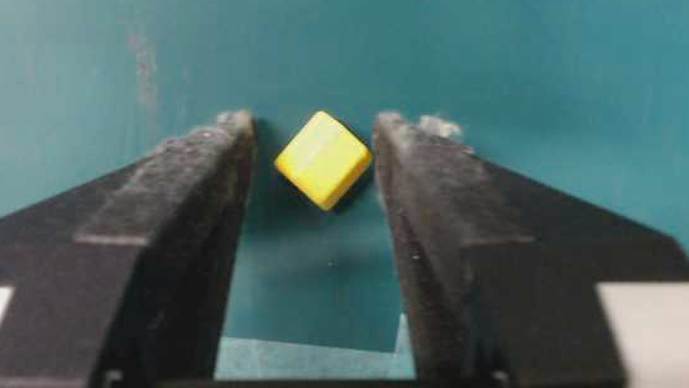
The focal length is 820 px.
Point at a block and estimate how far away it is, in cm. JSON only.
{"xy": [323, 157], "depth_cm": 14.3}
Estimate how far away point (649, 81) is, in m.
0.172
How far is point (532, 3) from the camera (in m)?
0.164
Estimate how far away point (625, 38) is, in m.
0.170
